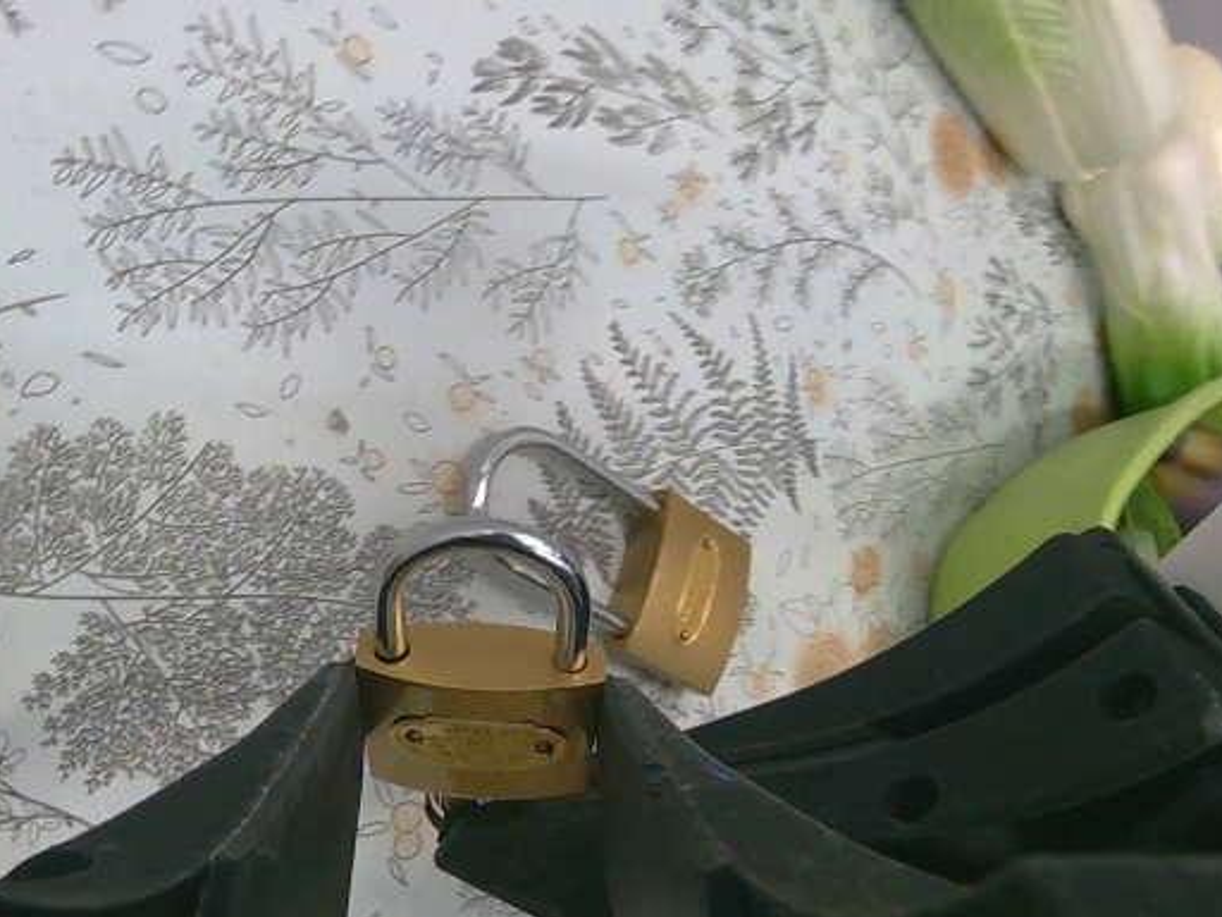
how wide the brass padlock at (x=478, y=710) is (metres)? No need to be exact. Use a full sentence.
A gripper closing on the brass padlock at (x=478, y=710) needs an opening of about 0.04 metres.
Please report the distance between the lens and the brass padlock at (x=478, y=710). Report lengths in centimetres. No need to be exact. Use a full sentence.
The camera sees the brass padlock at (x=478, y=710) at a depth of 14 centimetres.
